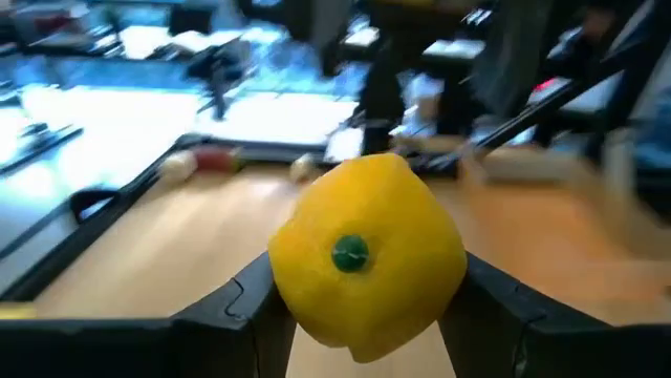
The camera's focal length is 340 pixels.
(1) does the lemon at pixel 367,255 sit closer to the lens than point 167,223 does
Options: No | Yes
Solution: Yes
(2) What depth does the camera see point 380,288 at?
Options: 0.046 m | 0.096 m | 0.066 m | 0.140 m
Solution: 0.066 m
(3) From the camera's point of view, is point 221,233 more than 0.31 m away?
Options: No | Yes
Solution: Yes
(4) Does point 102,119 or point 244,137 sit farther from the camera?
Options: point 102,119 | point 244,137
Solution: point 102,119
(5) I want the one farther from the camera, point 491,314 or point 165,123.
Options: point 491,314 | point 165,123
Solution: point 165,123
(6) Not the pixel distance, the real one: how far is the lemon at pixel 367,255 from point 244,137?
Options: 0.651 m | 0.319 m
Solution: 0.651 m
